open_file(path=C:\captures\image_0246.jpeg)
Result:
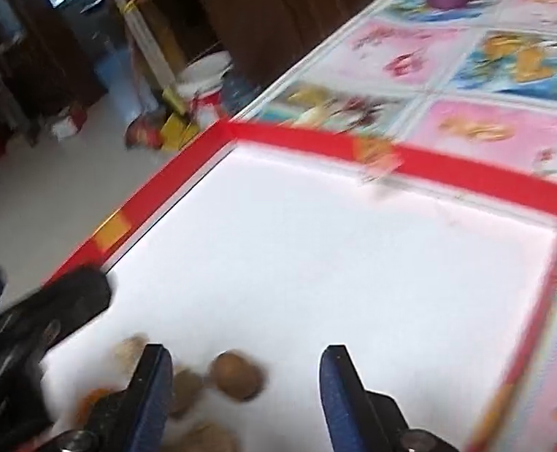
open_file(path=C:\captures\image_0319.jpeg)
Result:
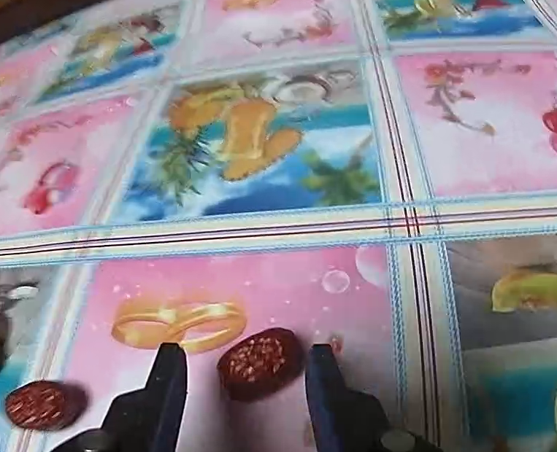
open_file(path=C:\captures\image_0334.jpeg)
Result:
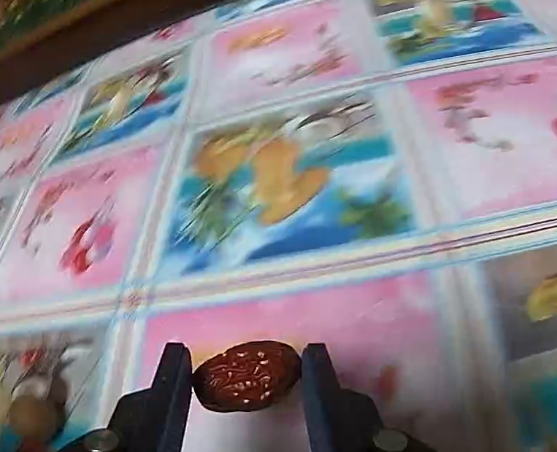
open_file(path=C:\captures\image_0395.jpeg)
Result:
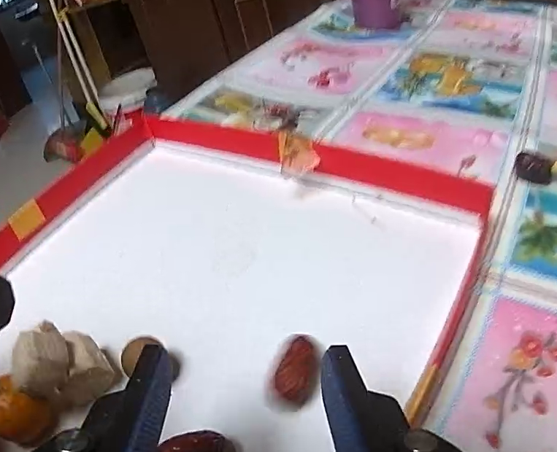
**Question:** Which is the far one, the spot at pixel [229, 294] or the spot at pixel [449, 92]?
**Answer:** the spot at pixel [449, 92]

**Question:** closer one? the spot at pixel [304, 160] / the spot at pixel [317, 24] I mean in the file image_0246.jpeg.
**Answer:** the spot at pixel [304, 160]

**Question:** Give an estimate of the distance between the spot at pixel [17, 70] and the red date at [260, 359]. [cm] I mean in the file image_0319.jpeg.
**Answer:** roughly 43.9 centimeters

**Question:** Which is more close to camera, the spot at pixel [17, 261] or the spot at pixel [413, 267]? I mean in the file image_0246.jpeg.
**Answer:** the spot at pixel [413, 267]

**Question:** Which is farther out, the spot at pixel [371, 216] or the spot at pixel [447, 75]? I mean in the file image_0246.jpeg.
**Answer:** the spot at pixel [447, 75]

